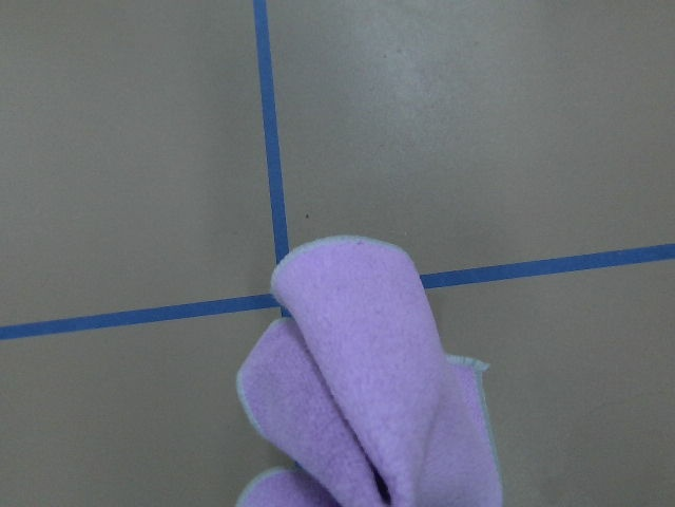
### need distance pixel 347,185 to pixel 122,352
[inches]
8.7 in

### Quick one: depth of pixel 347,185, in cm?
38.3 cm

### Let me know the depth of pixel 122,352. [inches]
15.1 in

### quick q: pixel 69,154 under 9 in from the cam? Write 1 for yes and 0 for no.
0

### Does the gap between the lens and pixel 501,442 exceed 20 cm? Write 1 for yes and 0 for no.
1

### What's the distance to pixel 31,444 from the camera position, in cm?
38.1 cm

